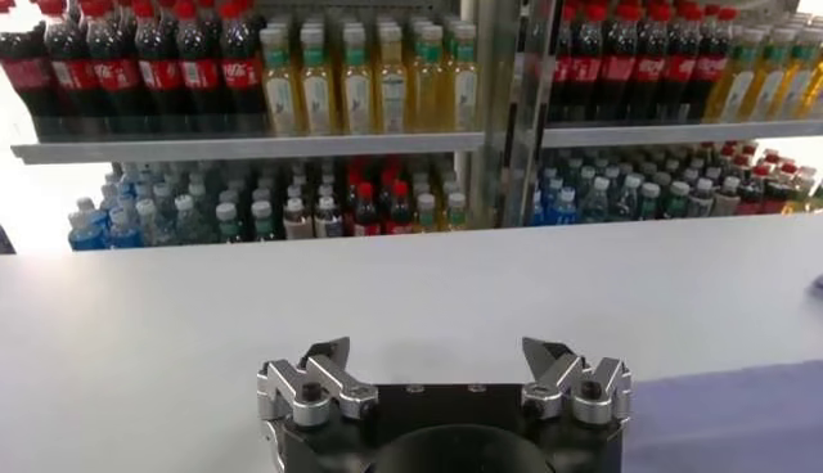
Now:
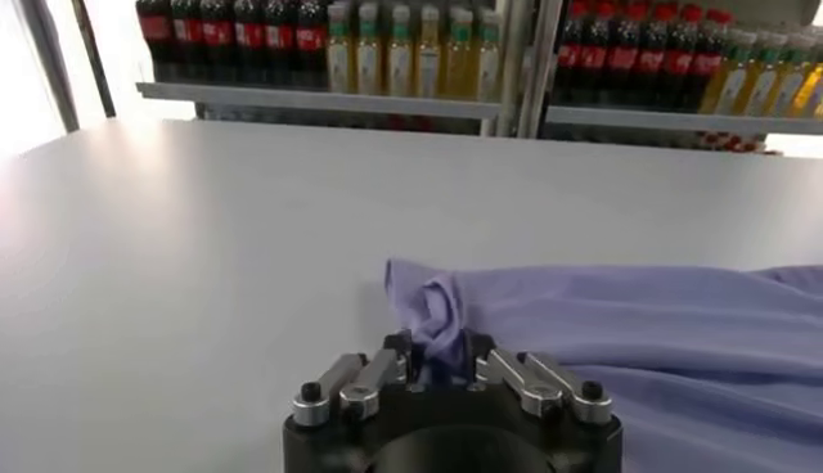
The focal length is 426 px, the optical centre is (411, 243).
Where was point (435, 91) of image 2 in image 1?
[404, 124]
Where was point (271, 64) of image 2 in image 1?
[195, 109]
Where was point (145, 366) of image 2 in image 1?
out of view
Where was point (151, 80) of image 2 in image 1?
[33, 141]
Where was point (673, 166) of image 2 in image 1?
[789, 256]
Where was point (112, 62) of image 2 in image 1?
out of view
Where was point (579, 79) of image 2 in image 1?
[571, 95]
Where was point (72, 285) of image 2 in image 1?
out of view
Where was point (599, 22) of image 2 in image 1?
[592, 27]
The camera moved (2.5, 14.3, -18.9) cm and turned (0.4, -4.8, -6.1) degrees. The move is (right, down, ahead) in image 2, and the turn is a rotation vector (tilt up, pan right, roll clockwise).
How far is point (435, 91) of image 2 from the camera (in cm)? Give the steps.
In image 1: (404, 124)
Lens distortion: small
Without the rotation = (404, 124) rotated by (-0.4, 4.8, 6.1) degrees = (452, 129)
Shift in y = 129 - 91 = 38 px
Pixels from centre = 129 - 243 = -114 px
Depth = (focal length * move down - pixels from centre * move ahead) / shift = (426 * 14.3 - (-114) * (-18.9)) / 38 = (6091.8 - 2154.6) / 38 = 3937.2 / 38 = 103.6 cm
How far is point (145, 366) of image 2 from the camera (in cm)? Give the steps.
In image 1: out of view, so can't triangulate
Depth: about 21.6 cm
